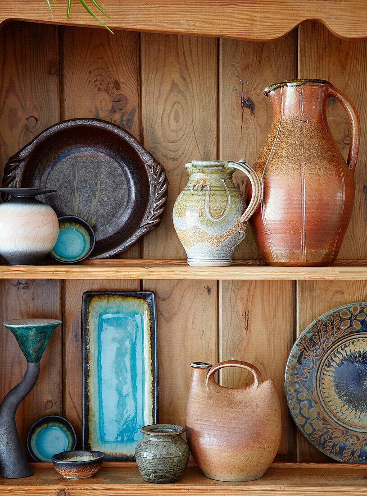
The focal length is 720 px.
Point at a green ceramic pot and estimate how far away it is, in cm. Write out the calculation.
Pixel: (162, 453)
Edge pixels: (160, 484), (164, 423)
Span in pixels = sqrt((164 - 160)^2 + (484 - 423)^2) = 61 px
Actual span ≈ 10.6 cm
Depth = focal length * actual span / span in pixels = 720 * 10.6 / 61 = 125.1 cm
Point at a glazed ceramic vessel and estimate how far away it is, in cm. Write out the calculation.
Pixel: (304, 177)
Edge pixels: (298, 265), (310, 79)
Span in pixels = sqrt((310 - 298)^2 + (265 - 79)^2) = 186 px
Actual span ≈ 32.5 cm
Depth = focal length * actual span / span in pixels = 720 * 32.5 / 186 = 125.8 cm
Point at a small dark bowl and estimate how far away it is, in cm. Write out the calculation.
Pixel: (77, 465)
Edge pixels: (53, 465), (102, 461)
Span in pixels = sqrt((102 - 53)^2 + (465 - 461)^2) = 49 px
Actual span ≈ 8.8 cm
Depth = focal length * actual span / span in pixels = 720 * 8.8 / 49 = 129.3 cm
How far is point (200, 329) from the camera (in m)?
1.430
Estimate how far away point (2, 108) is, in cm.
141.9
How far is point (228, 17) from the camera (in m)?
1.250
